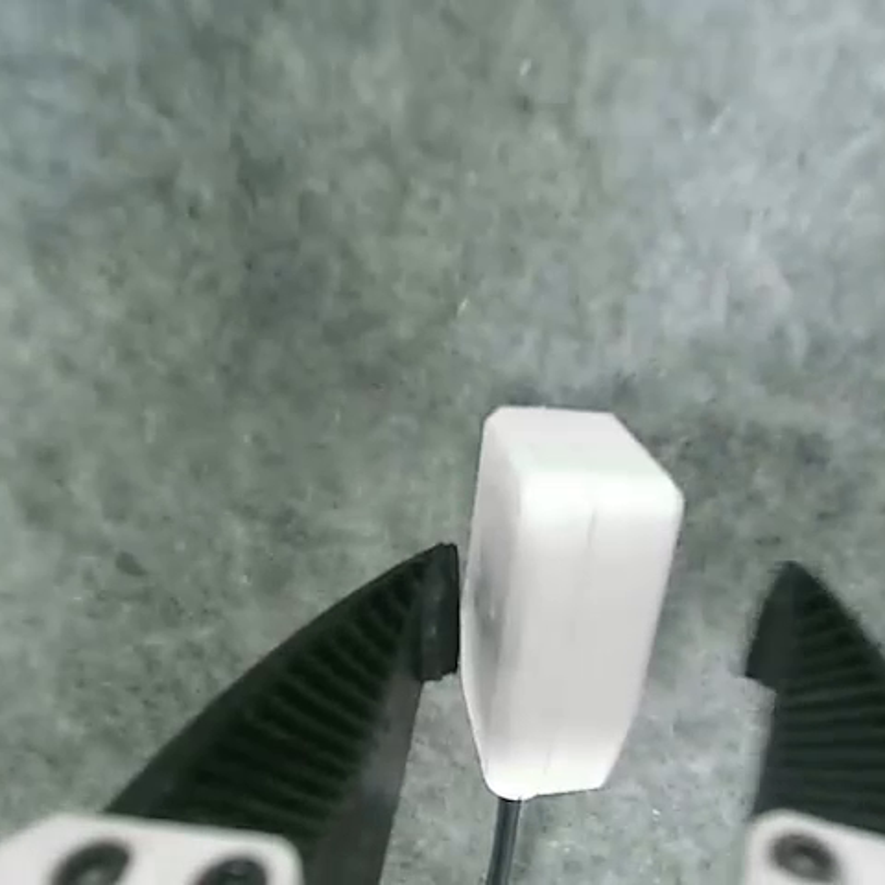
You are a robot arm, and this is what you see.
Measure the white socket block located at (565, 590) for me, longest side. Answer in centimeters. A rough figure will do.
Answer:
6 cm
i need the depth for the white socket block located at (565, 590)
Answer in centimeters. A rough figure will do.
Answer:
11 cm
